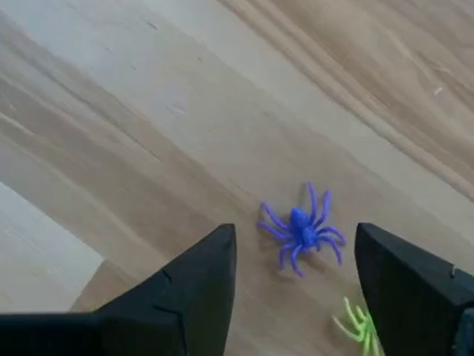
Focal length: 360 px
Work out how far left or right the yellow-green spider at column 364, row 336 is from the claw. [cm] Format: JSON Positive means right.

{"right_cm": 2.8}

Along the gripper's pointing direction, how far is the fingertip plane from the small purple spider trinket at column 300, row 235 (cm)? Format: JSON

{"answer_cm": 2.4}

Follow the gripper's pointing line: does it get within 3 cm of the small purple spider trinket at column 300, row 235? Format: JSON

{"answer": true}

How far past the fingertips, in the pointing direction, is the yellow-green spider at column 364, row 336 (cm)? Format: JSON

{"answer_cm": 1.3}

